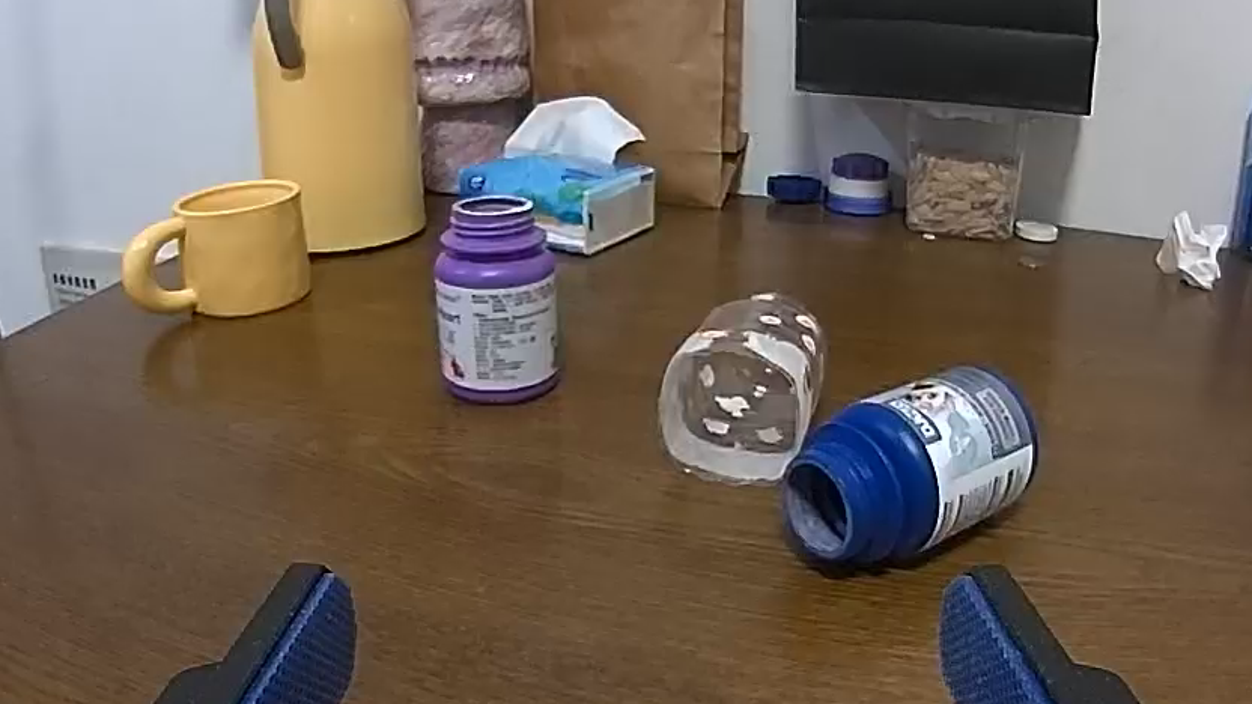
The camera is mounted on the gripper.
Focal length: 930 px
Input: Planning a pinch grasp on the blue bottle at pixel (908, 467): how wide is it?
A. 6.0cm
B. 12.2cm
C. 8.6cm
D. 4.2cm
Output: A.
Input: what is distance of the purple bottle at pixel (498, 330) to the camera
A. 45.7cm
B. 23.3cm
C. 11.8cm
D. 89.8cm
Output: A.
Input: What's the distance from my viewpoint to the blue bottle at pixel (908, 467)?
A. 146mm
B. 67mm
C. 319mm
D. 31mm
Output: C.
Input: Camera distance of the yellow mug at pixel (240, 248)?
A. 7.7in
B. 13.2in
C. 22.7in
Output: C.
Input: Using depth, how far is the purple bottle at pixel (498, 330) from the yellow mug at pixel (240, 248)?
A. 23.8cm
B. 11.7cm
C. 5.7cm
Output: A.
